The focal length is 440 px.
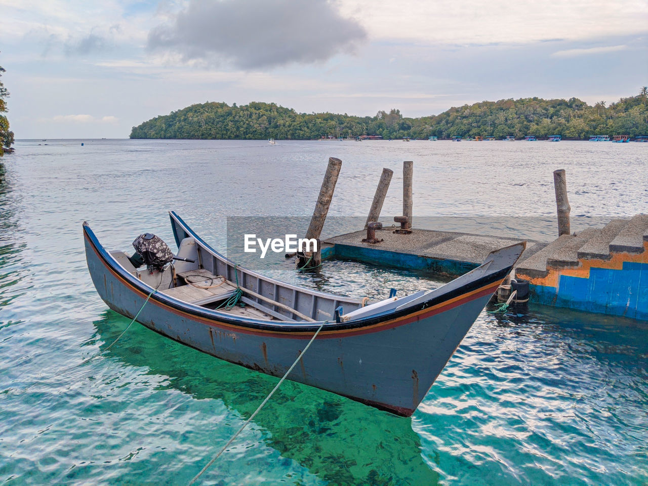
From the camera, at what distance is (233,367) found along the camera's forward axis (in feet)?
27.3

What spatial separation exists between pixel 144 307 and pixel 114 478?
398 cm

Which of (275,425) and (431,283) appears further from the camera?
(431,283)

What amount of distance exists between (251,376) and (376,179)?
1727 inches

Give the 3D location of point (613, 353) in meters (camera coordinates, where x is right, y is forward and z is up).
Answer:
(5.57, 8.43, -2.11)

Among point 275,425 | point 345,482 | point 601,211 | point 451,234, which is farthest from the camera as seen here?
point 601,211

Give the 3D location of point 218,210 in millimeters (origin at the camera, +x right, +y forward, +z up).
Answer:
(-7030, 29375, 2151)

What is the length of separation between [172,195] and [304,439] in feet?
109

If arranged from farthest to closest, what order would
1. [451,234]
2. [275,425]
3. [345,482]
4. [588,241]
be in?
1. [451,234]
2. [588,241]
3. [275,425]
4. [345,482]

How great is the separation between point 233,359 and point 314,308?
1.73 metres

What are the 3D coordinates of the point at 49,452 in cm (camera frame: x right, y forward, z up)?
(-395, 631, -302)

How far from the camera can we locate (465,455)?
19.9ft

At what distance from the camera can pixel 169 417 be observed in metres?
7.08

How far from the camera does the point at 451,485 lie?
5.57m

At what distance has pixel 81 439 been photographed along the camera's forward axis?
21.6 ft

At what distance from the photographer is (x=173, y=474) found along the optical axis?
5.85 metres

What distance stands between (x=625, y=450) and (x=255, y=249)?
14649 mm

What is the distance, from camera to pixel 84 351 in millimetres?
9359

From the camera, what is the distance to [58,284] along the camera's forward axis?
44.2 feet

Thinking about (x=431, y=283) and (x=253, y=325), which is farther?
(x=431, y=283)

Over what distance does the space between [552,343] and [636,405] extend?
2119mm

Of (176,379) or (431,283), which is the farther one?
(431,283)

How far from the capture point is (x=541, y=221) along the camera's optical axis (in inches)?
968
